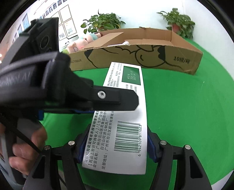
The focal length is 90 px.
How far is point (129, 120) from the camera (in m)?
0.095
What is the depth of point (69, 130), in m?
0.151
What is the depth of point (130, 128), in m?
0.090
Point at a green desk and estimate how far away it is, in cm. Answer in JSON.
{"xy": [183, 105], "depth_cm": 14.0}
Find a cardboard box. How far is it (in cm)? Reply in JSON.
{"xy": [146, 58], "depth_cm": 18.9}
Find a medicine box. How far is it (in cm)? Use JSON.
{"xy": [122, 117], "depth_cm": 9.7}
